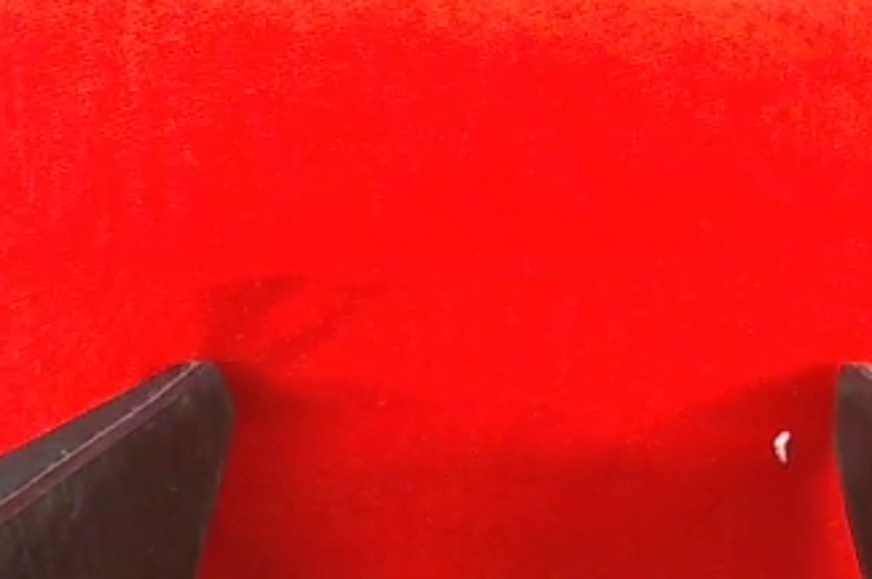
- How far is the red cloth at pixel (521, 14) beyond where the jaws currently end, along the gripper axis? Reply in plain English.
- Around 3.7 centimetres to go.
